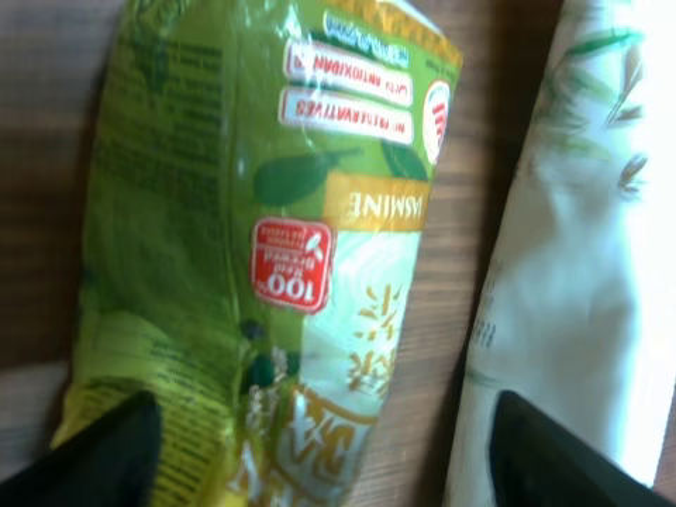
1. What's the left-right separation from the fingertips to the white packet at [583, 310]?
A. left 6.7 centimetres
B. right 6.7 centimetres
B
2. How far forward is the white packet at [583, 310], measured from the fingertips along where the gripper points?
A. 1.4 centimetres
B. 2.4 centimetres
B
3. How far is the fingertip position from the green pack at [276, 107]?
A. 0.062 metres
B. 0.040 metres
A
